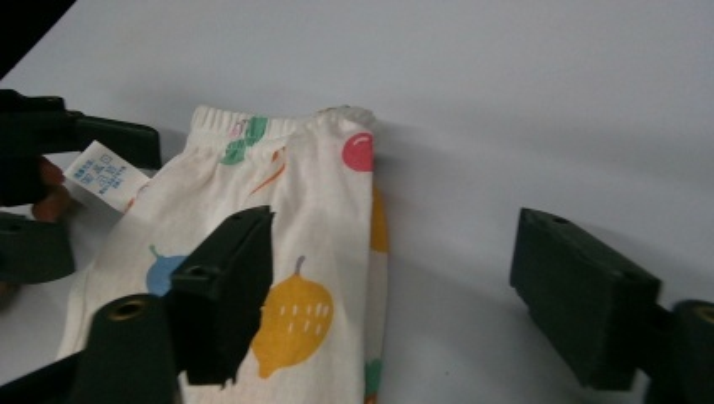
Between the point at x=512, y=138 and the point at x=105, y=177, which is nearer the lens?
1) the point at x=512, y=138
2) the point at x=105, y=177

1

Which is closest to the camera between the white care label at pixel x=103, y=177 and the point at x=684, y=266?
1) the white care label at pixel x=103, y=177
2) the point at x=684, y=266

2

Say the depth of the point at x=349, y=122.
1) 0.127 meters
2) 0.073 meters

1

